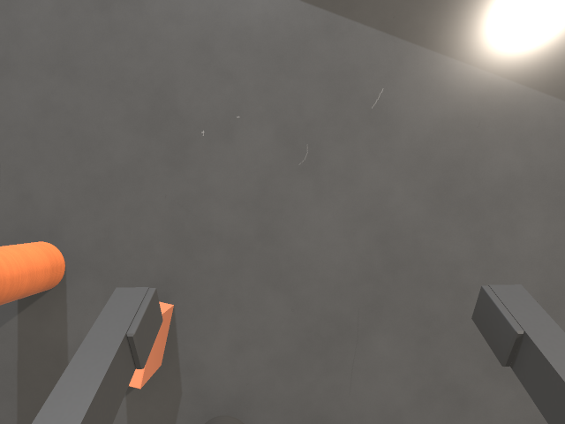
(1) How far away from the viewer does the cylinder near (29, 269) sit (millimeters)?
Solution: 259
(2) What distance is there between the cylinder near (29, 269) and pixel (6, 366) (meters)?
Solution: 0.107
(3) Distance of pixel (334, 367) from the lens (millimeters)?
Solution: 292
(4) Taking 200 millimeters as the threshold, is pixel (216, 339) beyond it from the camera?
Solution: yes
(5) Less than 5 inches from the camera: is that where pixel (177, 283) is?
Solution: no
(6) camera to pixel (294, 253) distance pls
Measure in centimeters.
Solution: 29.2
